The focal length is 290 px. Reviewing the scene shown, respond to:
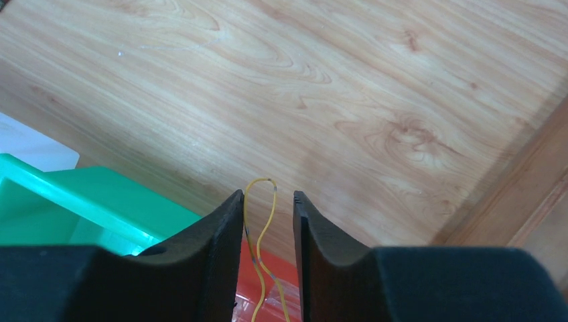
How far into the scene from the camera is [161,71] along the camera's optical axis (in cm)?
22.4

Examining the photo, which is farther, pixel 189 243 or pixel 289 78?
pixel 289 78

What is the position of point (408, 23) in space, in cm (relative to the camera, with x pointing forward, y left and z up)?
(21.3, -9.5, 10.1)

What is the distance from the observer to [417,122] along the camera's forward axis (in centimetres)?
21.6

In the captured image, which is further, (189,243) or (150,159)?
(150,159)

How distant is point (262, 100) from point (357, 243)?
16.0cm

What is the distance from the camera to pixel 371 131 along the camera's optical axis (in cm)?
21.8

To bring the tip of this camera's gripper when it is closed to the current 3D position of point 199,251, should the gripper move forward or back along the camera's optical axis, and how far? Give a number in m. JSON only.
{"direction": "back", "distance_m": 0.078}

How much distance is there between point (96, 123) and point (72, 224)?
8.1cm

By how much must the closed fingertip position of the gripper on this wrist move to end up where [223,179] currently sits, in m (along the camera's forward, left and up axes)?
(0.076, 0.039, 0.004)

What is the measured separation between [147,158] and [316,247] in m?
0.19

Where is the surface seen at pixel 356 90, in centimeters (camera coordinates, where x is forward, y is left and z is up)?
(21.7, -5.7, 5.2)

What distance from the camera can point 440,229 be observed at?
0.717ft

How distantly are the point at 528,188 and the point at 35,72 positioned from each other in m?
0.37

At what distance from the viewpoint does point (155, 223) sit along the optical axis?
0.17 m

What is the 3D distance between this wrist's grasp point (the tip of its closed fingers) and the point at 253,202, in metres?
0.08

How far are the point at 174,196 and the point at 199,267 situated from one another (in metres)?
0.18

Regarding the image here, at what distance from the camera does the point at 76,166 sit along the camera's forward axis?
230 mm

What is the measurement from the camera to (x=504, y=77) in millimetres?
211

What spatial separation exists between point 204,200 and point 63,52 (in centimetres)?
16.3

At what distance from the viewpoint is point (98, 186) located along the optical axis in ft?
0.58

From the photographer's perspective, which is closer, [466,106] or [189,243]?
[189,243]

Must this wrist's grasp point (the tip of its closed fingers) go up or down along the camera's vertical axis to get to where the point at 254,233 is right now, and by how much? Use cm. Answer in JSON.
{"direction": "down", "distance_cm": 3.9}

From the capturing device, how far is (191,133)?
22.5 cm

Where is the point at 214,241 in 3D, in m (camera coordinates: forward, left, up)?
(0.081, 0.019, -0.023)
